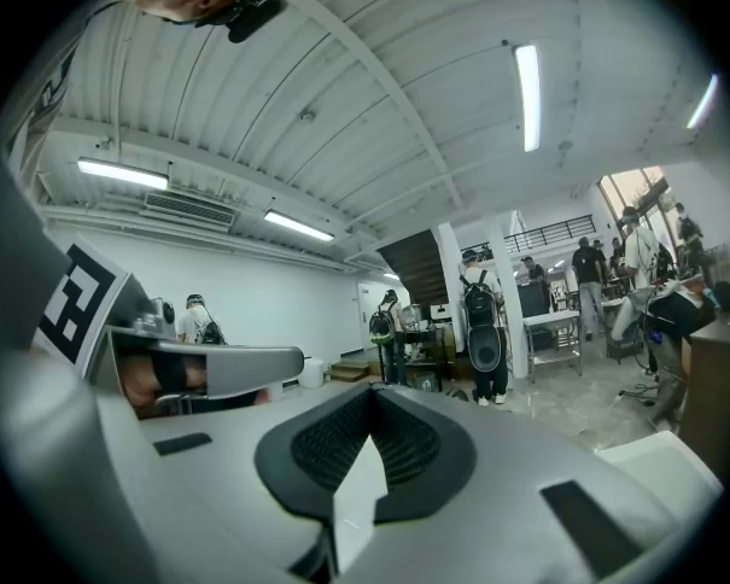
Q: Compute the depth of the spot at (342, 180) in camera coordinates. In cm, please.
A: 206.6cm
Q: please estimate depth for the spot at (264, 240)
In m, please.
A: 3.238m
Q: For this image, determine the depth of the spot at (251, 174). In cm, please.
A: 160.2cm
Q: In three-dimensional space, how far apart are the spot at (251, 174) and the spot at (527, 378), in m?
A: 4.157m
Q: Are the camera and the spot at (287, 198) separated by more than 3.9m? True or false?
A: false
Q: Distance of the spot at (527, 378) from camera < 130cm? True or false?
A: false
